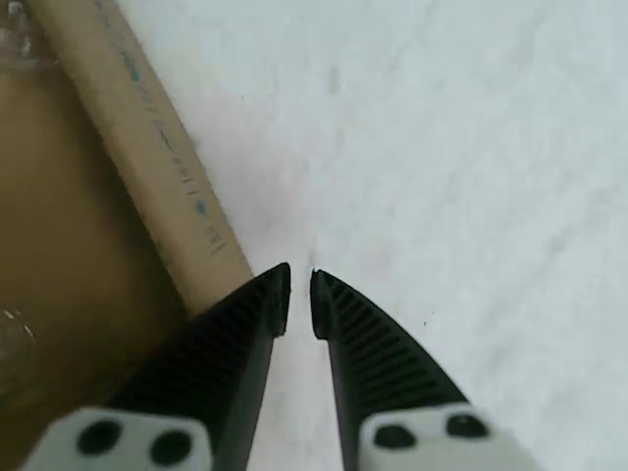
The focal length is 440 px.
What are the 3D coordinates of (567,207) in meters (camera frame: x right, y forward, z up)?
(0.094, 0.172, 0.011)

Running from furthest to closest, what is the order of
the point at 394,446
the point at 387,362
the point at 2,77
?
the point at 2,77 > the point at 387,362 > the point at 394,446

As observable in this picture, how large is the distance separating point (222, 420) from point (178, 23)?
0.473 ft

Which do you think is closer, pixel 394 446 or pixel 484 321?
pixel 394 446

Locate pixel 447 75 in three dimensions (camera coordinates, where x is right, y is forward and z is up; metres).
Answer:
(0.046, 0.165, 0.060)

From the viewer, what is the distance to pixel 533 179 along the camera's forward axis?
0.553ft

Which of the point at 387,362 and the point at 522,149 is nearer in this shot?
the point at 387,362

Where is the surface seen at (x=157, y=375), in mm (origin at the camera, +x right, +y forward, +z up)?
(-35, 93, -29)

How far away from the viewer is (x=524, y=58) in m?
0.163

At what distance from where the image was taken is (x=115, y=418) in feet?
0.252

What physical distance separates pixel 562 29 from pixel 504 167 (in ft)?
0.173

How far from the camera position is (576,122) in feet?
0.544

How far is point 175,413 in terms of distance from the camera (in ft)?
0.274

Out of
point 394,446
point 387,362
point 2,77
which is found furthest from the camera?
point 2,77

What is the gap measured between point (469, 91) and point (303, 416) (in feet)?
0.477

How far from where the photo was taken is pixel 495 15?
16.3cm

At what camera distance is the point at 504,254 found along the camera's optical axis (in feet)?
0.573

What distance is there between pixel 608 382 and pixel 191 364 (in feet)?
0.554

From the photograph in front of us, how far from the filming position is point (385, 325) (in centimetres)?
11.2

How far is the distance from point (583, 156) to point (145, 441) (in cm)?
17.1

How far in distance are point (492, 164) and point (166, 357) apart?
5.22 inches

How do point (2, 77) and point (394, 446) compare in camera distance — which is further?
point (2, 77)

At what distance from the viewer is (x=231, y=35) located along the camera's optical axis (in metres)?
0.165
